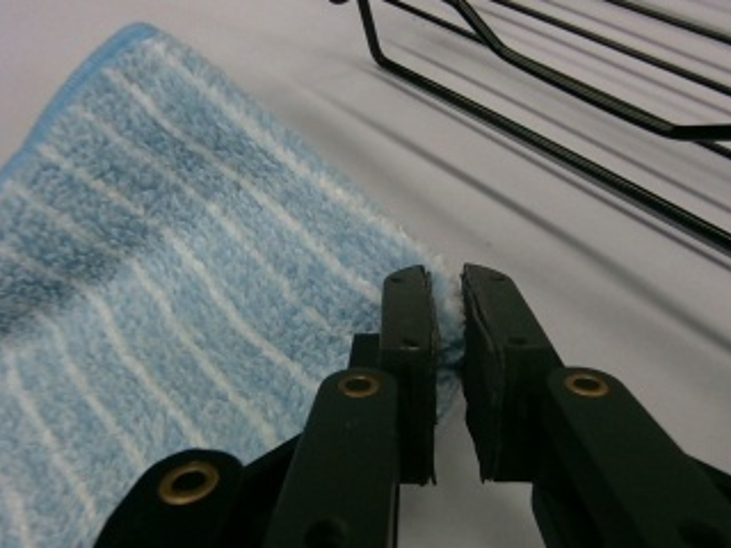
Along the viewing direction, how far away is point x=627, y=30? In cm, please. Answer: 18.3 centimetres.
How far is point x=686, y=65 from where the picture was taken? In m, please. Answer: 0.169 metres.
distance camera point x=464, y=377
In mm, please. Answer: 93 millimetres.
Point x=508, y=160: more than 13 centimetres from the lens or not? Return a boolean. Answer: True
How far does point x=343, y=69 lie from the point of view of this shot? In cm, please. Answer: 20.5 centimetres.
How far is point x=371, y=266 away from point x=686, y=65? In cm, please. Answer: 14.2 centimetres.
